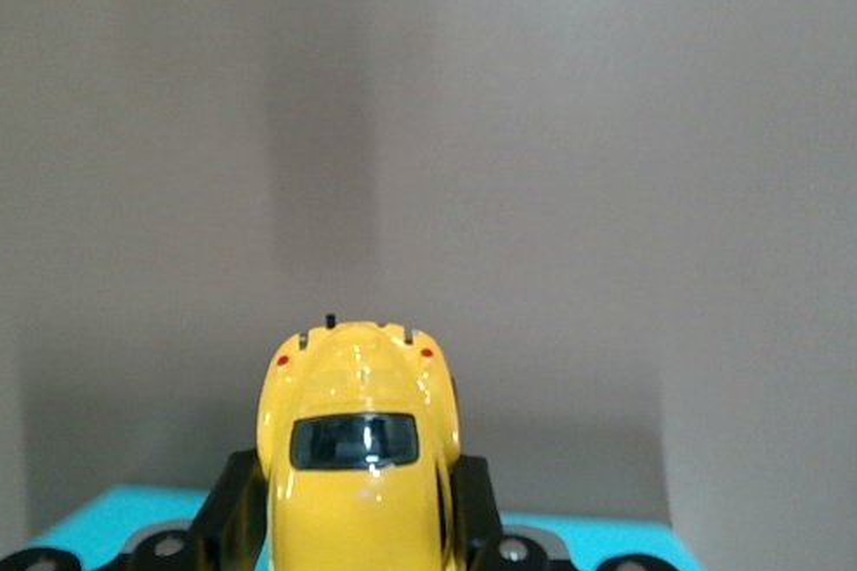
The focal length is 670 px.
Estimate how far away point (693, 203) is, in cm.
32.3
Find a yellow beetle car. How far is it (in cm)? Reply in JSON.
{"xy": [358, 427], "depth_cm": 14.3}
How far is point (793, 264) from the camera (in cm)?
32.3
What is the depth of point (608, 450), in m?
0.339
